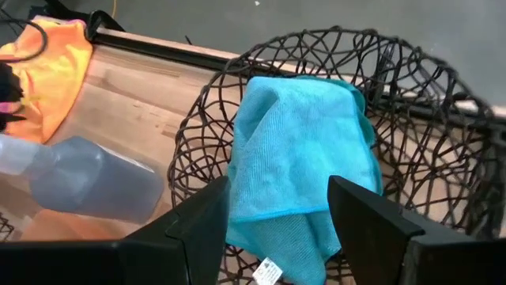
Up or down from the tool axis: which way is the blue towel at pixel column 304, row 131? down
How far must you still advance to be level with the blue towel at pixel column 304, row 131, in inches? 5.8
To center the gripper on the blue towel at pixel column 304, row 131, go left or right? right
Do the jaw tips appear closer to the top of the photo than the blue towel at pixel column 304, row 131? no
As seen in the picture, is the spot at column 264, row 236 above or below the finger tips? below
